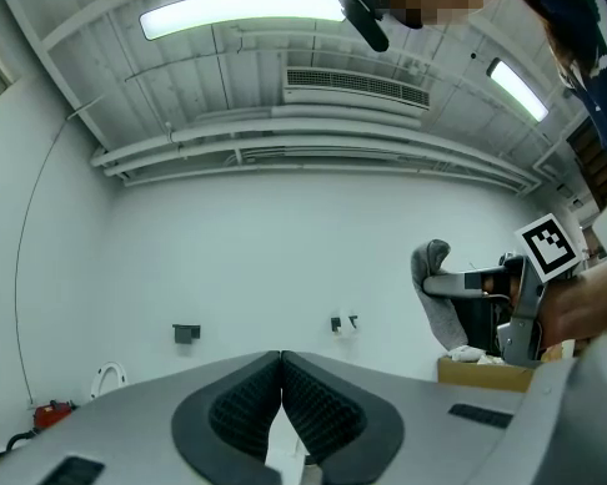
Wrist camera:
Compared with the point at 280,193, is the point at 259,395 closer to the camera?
yes
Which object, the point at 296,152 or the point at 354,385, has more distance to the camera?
the point at 296,152
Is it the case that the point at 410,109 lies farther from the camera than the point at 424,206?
no
